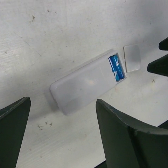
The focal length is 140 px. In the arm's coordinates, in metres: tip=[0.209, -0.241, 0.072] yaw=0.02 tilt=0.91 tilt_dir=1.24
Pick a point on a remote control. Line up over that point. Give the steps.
Remote control: pixel (85, 85)
Where the gripper would land: (48, 95)
Error right in the image: about 0.054 m
Error up in the image: about 0.014 m
Image right, in the arm's axes = (cos(yaw), sin(yaw)) = (cos(0.02), sin(0.02)) = (1.000, 0.020)
Image up, in the arm's axes = (-sin(yaw), cos(yaw)) = (-0.020, 1.000)
Move = error right * image right + error up * image up = 0.054 * (1.000, 0.020) + 0.014 * (-0.020, 1.000) = (0.054, 0.015) m
New position = tip + move = (0.209, -0.241) + (0.054, 0.015) = (0.263, -0.226) m
Distance to move = sqrt(0.054^2 + 0.015^2) = 0.056 m
Lined up already (within 0.02 m)? 0.056 >= 0.02, so no
